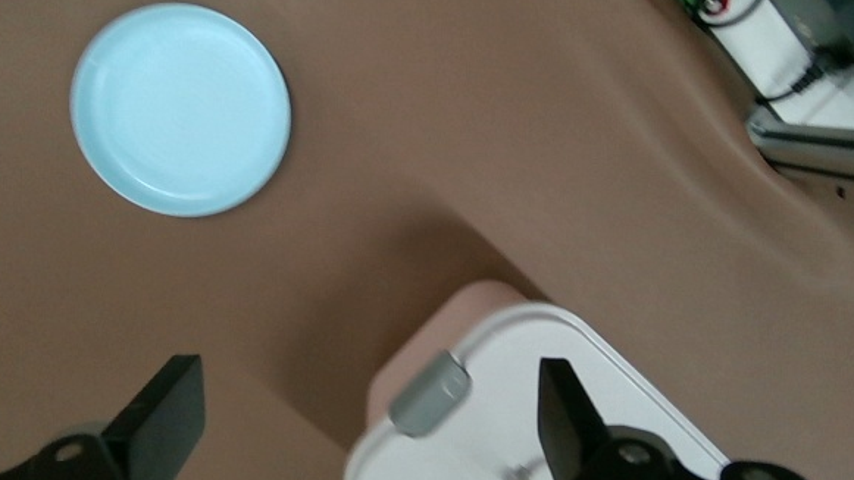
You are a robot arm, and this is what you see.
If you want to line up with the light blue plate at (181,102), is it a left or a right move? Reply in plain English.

To center on the light blue plate at (181,102), the arm must translate left.

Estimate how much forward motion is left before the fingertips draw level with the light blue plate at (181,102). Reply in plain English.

Looking down the gripper's axis, the fingertips are behind the light blue plate at (181,102) by 14.0 inches.

